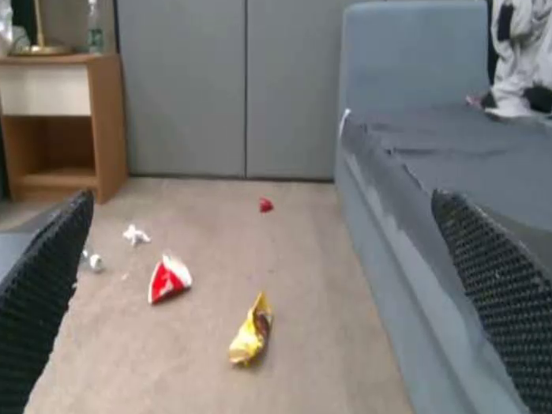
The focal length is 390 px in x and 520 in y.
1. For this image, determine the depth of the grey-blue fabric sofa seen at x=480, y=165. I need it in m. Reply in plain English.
From where the picture was taken, the grey-blue fabric sofa seen at x=480, y=165 is about 0.756 meters away.
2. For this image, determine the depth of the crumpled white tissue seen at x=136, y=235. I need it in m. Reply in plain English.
From where the picture was taken, the crumpled white tissue seen at x=136, y=235 is about 1.234 meters away.
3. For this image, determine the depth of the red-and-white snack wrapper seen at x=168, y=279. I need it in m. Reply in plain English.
From where the picture was taken, the red-and-white snack wrapper seen at x=168, y=279 is about 0.991 meters away.
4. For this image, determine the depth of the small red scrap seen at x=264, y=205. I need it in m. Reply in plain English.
From where the picture was taken, the small red scrap seen at x=264, y=205 is about 1.404 meters away.
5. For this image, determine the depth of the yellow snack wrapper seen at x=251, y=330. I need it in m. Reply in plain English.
From where the picture was taken, the yellow snack wrapper seen at x=251, y=330 is about 0.824 meters away.
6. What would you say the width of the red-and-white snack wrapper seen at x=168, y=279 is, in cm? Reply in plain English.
Width-wise, the red-and-white snack wrapper seen at x=168, y=279 comes in at 10.5 centimeters.
